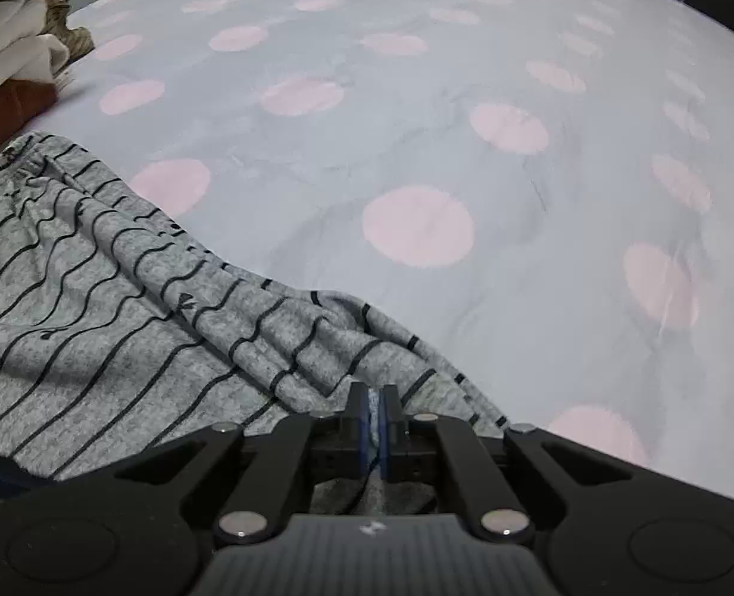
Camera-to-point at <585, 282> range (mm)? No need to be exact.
258mm
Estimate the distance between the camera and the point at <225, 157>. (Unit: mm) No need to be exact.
316mm
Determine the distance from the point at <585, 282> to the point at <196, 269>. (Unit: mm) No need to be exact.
230mm
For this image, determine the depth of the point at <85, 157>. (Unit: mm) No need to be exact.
279mm
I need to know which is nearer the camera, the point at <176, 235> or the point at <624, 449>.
The point at <624, 449>
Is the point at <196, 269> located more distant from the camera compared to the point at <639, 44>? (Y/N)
N
